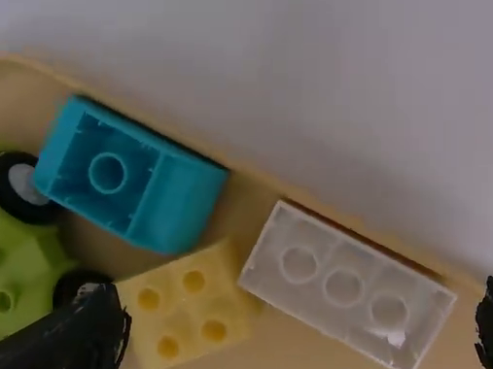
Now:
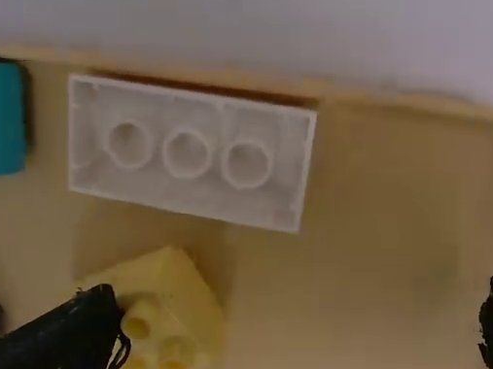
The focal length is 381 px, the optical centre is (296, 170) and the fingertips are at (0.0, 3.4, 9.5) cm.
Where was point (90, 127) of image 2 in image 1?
[274, 242]
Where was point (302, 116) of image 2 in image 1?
[438, 289]
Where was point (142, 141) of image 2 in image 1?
[310, 266]
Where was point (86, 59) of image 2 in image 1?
[284, 188]
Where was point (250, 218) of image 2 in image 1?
[377, 354]
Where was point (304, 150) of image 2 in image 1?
[439, 319]
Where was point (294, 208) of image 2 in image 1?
[417, 357]
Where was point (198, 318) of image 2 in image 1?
out of view
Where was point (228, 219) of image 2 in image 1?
[360, 350]
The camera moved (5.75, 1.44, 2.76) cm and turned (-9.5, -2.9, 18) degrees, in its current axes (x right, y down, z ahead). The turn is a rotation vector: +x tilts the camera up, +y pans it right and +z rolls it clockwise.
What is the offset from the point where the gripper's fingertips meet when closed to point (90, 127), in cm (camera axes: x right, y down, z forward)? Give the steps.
In image 1: (274, 242)
Lens distortion: small
Corrected for the turn = (274, 242) rotated by (9.5, 2.9, -18) degrees = (306, 179)
Shift in x = 306 − 90 = 216 px
Pixels from centre = 306 − 296 = 10 px
Depth = (focal length × move right − pixels from centre × move ahead) ÷ shift = (381 × 5.75 − 10 × 2.76) ÷ 216 = (2190.75 − 27.6) ÷ 216 = 2163.15 ÷ 216 = 10.0 cm
Right of the camera = (x − centre x) × depth ÷ focal length = (90 − 296) × 10.0 ÷ 381 = -5.4 cm
Down from the camera = (y − centre y) × depth ÷ focal length = (127 − 170) × 10.0 ÷ 381 = -1.1 cm
Offset = (right, down, depth) − fingertips = (-5.4, -1.1, 10.0) − (0.0, 3.4, 9.5) = (-5.4, -4.5, 0.5) cm
Between the fingers? no
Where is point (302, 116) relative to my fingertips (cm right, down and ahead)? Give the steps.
In image 1: (438, 289)
Lens distortion: small
Corrected for the turn = (438, 289) rotated by (9.5, 2.9, -18) degrees = (476, 174)
Shift in x = 476 − 302 = 174 px
Pixels from centre = 476 − 296 = 180 px
Depth = (focal length × move right − pixels from centre × move ahead) ÷ shift = (381 × 5.75 − 180 × 2.76) ÷ 174 = (2190.75 − 496.8) ÷ 174 = 1693.95 ÷ 174 = 9.7 cm
Right of the camera = (x − centre x) × depth ÷ focal length = (302 − 296) × 9.7 ÷ 381 = 0.2 cm
Down from the camera = (y − centre y) × depth ÷ focal length = (116 − 170) × 9.7 ÷ 381 = -1.4 cm
Offset = (right, down, depth) − fingertips = (0.2, -1.4, 9.7) − (0.0, 3.4, 9.5) = (0.2, -4.8, 0.2) cm
Between the fingers? no
